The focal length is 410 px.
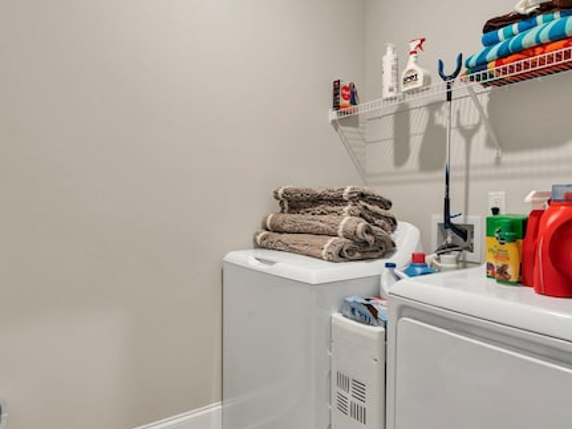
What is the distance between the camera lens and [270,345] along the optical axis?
1467mm

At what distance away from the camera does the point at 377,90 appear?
2231 millimetres

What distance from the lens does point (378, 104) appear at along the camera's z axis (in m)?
2.12

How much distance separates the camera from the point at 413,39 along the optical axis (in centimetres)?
199

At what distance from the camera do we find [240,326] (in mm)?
1667

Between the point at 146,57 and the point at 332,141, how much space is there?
40.6 inches

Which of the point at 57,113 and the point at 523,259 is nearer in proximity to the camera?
the point at 523,259

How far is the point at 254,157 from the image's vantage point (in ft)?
6.25

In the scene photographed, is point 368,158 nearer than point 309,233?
No

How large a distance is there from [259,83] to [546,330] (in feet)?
5.01

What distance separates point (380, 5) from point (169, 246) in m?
1.67

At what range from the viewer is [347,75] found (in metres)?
2.23

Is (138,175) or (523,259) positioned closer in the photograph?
(523,259)

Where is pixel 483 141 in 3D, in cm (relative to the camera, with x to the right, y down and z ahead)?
(81, -30, 171)

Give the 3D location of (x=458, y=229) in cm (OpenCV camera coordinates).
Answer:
(73, 6, 177)

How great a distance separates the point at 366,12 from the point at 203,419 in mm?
2225

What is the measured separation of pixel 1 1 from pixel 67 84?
0.31 meters

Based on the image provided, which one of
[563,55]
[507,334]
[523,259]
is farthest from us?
[563,55]

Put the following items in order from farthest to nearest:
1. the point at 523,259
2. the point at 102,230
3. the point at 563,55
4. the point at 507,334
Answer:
the point at 102,230, the point at 563,55, the point at 523,259, the point at 507,334

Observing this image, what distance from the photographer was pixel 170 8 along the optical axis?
1640 millimetres

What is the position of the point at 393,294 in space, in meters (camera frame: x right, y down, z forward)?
(0.28, 0.21, 1.09)

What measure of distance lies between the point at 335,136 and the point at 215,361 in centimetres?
128

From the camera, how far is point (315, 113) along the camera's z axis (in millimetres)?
2119
